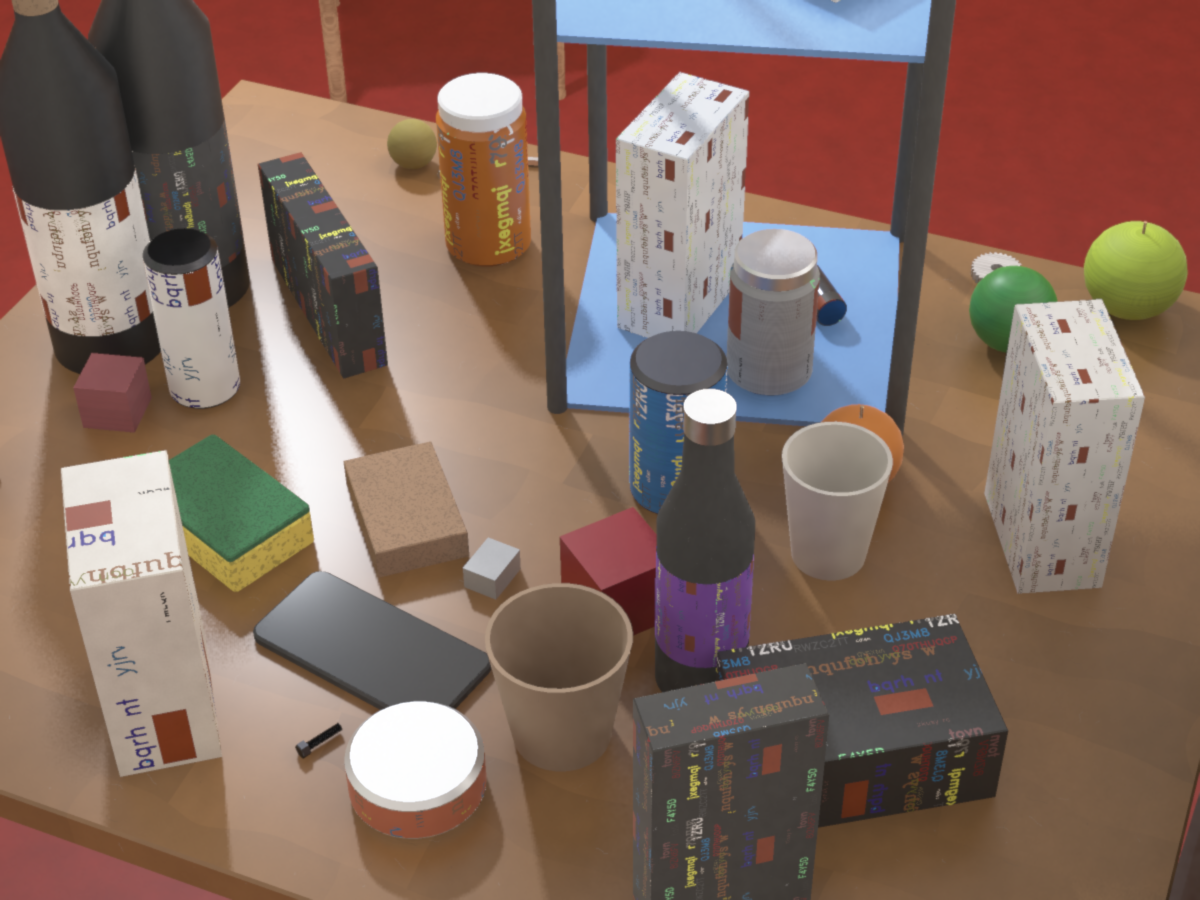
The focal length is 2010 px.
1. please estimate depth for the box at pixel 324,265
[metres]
1.48
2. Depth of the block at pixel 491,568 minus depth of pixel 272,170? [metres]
-0.22
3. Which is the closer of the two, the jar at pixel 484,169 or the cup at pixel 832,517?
cup
